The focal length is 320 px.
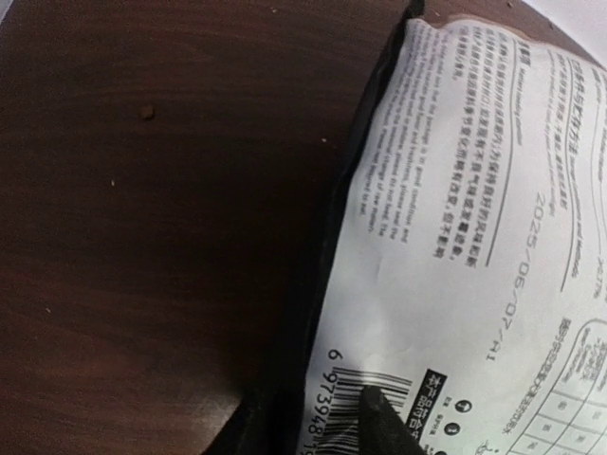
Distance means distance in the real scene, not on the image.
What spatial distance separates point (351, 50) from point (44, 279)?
9.91 inches

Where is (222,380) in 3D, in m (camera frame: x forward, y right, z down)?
(0.165, -0.051, 0.082)

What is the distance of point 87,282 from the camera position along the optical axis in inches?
5.84

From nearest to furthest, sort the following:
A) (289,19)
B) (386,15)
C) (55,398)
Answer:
1. (55,398)
2. (289,19)
3. (386,15)

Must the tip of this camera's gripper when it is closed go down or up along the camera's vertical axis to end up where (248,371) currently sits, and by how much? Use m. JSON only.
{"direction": "down", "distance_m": 0.024}

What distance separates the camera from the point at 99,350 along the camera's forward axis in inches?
5.78

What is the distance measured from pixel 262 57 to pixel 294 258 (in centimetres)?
13.1

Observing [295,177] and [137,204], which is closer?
[137,204]

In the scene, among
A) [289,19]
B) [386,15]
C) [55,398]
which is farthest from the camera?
[386,15]

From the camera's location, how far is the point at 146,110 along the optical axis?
162mm

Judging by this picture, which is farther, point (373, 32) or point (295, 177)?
point (373, 32)

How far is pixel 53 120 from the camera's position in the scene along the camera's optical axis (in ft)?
0.477

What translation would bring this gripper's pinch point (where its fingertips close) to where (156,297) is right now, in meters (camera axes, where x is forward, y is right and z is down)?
(0.066, -0.086, -0.020)

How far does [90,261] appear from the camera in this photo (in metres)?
0.150

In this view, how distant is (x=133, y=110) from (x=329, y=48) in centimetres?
13.7

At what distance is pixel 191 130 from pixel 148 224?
5.9 centimetres

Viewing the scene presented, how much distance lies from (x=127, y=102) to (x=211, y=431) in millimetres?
204

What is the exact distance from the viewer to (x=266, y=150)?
18.1cm

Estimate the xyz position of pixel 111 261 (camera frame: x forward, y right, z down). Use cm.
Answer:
(15.3, -11.1, 1.3)

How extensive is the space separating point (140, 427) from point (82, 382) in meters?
0.044

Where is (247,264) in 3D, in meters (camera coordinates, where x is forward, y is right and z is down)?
(0.174, -0.036, 0.015)

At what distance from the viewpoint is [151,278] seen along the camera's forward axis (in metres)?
0.159

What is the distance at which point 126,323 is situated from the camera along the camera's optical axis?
0.502 ft

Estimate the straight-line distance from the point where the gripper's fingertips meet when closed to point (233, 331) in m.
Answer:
0.088

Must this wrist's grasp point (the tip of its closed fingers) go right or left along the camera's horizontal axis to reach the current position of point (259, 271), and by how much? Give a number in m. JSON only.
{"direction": "left", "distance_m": 0.030}

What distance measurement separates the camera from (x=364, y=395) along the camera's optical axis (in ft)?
0.281

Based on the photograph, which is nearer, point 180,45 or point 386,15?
point 180,45
